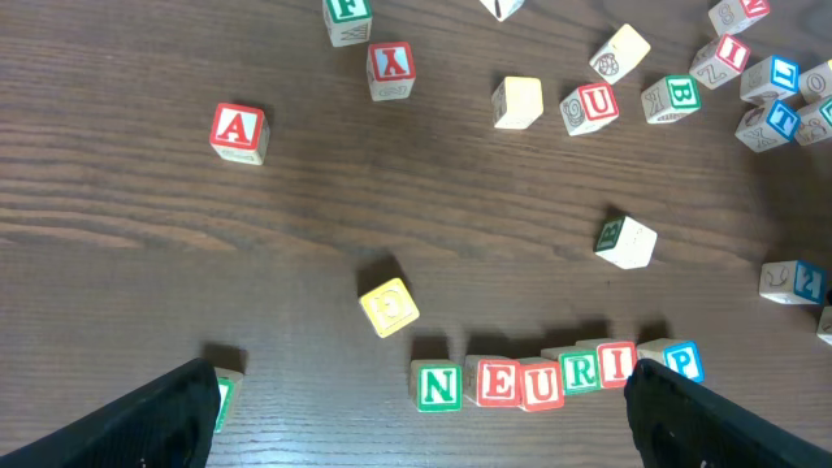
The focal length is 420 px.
When the blue-lettered cube at (x=793, y=280) is pulled away from the pale cube at (x=628, y=239), which side of the blue-lettered cube at (x=793, y=280) goes first, right or left? -> right
If the gripper were directly over the yellow cube at (x=619, y=56) but should be over the yellow-sided cube at (x=388, y=306), which way should it shift to correct the error, right or left? -> left
Sorting detections by x ascending, would the blue-lettered cube at (x=793, y=280) come after or before an object sitting exactly at the image centre? -> after
Which object has less sideways clearance from the picture's left border, the yellow cube at (x=619, y=56) or the yellow-sided cube at (x=388, y=306)? -> the yellow-sided cube
If a marble started at the pale cube at (x=628, y=239) and rolled straight toward the right edge of the photo, would it cross the photo's centre line? -> no
